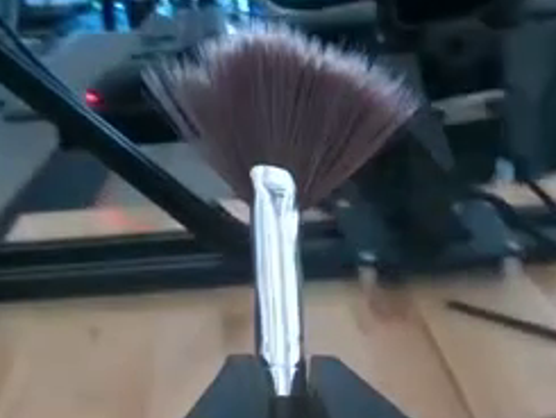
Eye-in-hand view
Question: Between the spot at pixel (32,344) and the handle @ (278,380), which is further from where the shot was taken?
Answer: The spot at pixel (32,344) is further.

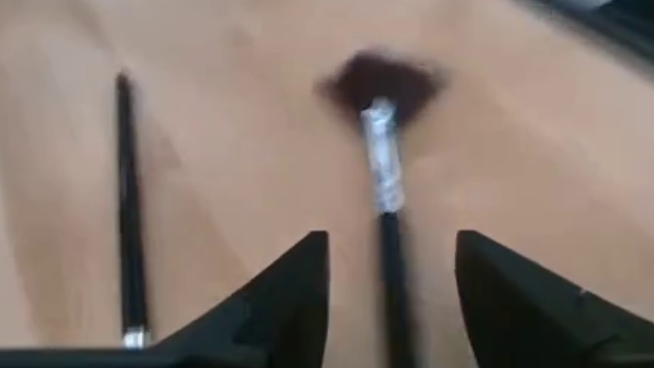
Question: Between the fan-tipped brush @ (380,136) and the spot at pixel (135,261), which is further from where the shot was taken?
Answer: The fan-tipped brush @ (380,136) is further.

